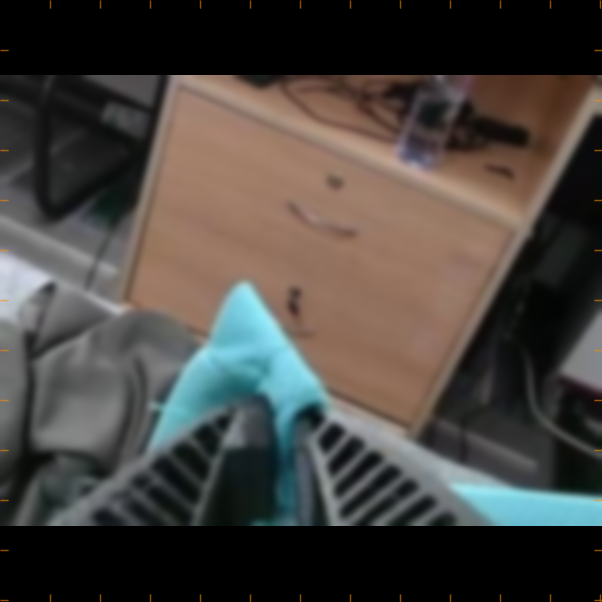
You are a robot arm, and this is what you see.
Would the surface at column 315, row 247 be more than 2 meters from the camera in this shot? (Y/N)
N
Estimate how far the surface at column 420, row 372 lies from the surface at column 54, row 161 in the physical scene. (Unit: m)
approximately 0.99 meters
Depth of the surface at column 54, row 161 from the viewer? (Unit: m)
approximately 1.84 meters
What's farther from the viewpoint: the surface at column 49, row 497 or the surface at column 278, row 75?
the surface at column 278, row 75
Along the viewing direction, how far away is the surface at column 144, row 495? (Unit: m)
approximately 0.10 meters
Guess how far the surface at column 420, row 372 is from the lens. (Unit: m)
approximately 1.29 meters
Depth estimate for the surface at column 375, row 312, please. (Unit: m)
approximately 1.26 meters
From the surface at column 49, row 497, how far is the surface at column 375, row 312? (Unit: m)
approximately 0.85 meters
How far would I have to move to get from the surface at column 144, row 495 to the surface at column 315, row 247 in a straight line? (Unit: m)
approximately 1.14 meters
